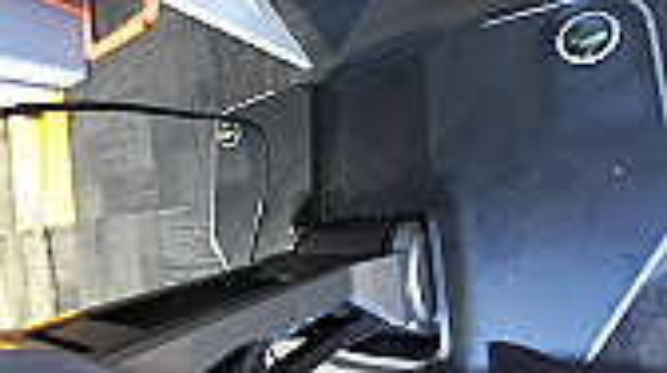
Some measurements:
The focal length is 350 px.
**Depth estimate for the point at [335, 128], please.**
59.7 cm.

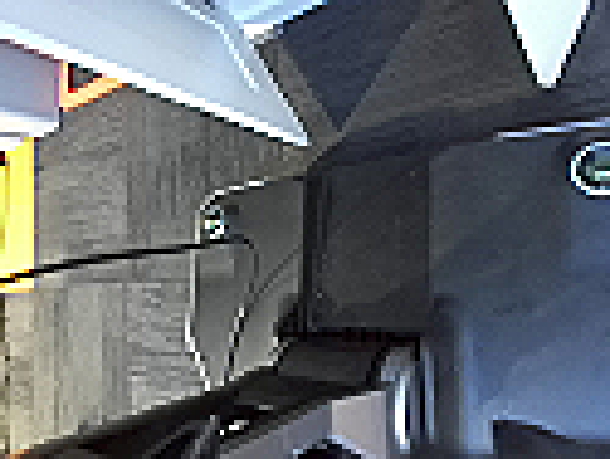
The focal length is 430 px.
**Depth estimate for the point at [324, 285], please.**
64.2 cm.

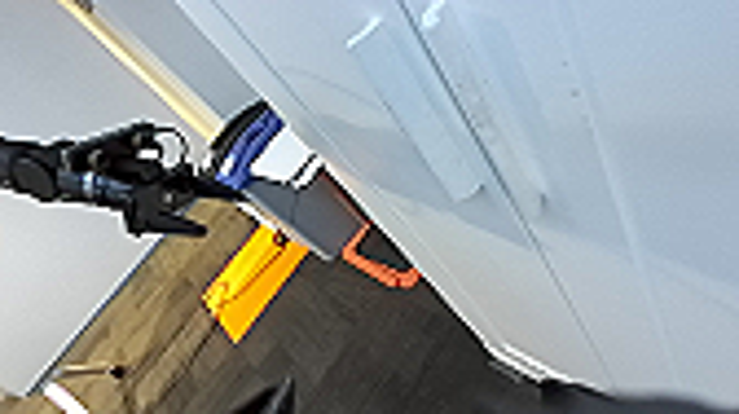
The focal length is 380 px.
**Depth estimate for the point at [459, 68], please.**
26.1 cm.

